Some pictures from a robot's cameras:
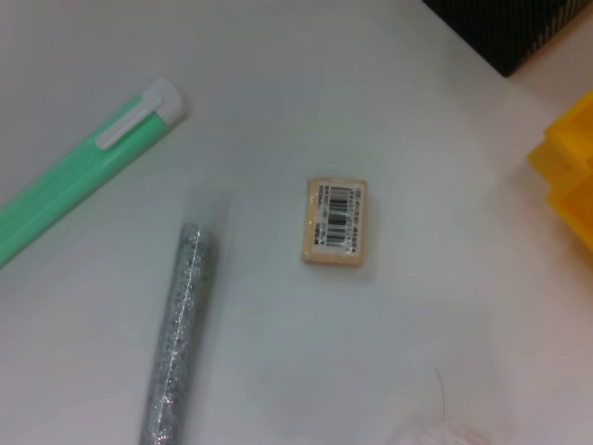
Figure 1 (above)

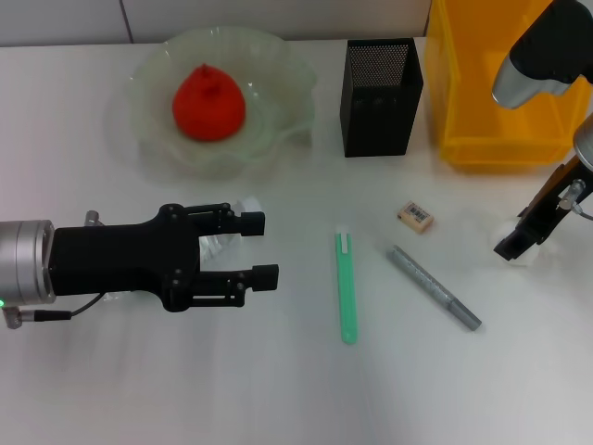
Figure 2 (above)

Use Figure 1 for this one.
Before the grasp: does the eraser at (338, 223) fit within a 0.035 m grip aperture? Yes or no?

Yes.

